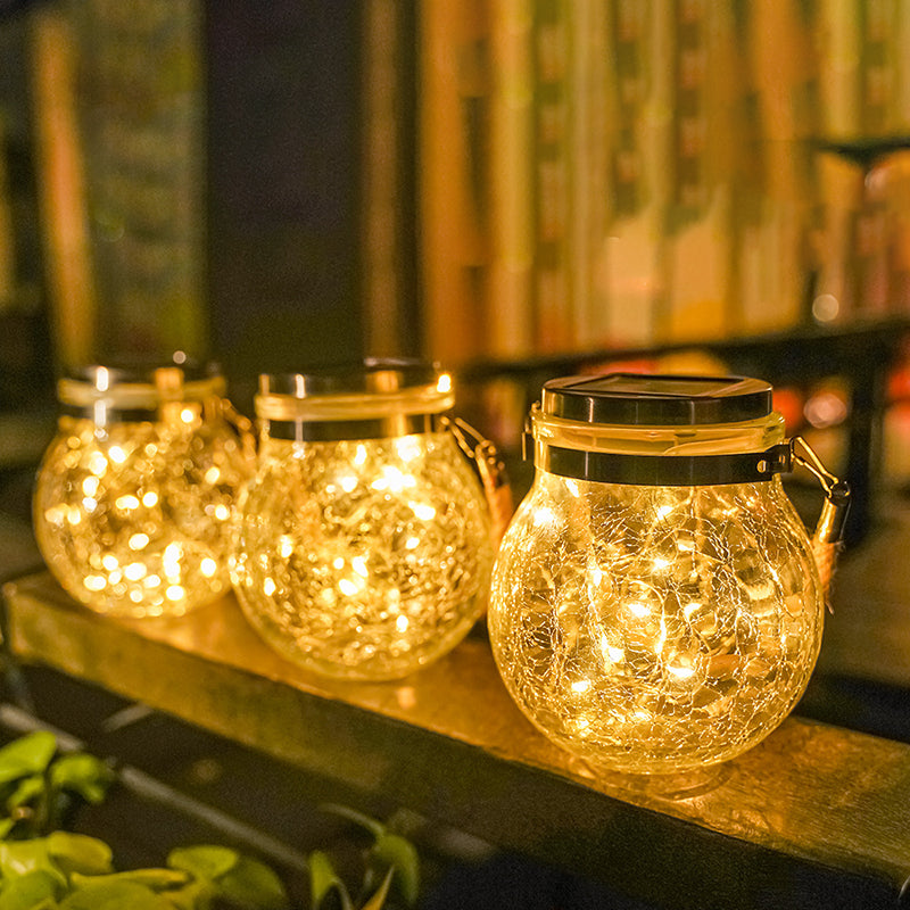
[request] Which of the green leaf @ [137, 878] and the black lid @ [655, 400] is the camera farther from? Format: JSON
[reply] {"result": "green leaf"}
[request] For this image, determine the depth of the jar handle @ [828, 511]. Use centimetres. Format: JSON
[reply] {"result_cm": 46.2}
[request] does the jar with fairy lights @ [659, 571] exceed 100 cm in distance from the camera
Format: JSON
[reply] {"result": false}
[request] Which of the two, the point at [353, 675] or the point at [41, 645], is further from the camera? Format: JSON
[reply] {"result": "point at [41, 645]"}
